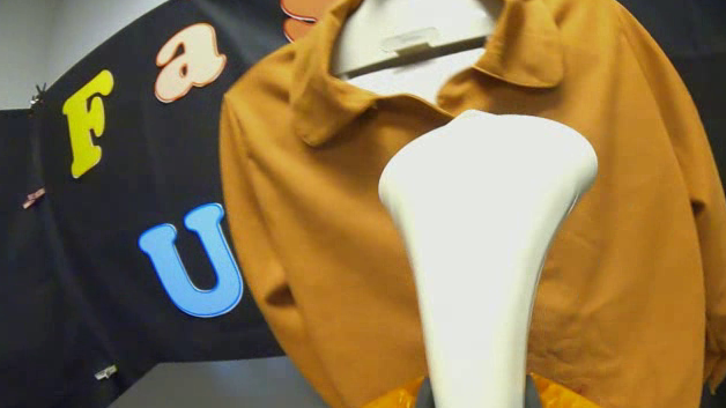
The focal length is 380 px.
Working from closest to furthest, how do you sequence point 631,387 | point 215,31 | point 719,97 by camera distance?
point 631,387, point 719,97, point 215,31

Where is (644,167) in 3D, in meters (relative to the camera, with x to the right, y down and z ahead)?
(0.226, -0.038, 0.246)

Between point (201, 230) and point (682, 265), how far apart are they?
1018 millimetres

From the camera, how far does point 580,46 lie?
0.848ft

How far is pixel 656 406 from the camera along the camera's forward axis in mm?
225

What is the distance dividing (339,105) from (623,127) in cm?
23.0

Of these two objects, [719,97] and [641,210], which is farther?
[719,97]

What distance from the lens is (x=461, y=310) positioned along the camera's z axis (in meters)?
0.12

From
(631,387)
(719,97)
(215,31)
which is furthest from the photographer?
(215,31)

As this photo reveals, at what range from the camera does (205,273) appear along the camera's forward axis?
97.8 cm

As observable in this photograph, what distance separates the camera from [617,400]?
0.24 meters

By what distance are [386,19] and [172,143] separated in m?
0.84

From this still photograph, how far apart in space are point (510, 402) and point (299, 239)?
0.819ft

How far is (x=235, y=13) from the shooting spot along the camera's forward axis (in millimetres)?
886

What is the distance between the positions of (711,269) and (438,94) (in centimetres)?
31.7

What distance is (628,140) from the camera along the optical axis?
0.25 meters

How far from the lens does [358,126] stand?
11.77 inches

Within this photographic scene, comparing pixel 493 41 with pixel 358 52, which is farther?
pixel 358 52

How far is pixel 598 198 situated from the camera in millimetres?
257

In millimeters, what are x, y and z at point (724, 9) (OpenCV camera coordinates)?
(666, -486, 393)

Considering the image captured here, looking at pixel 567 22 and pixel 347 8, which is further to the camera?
pixel 347 8

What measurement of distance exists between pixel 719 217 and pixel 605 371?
0.652ft

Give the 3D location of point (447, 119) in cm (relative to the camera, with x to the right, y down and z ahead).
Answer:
(6.0, -7.2, 26.9)
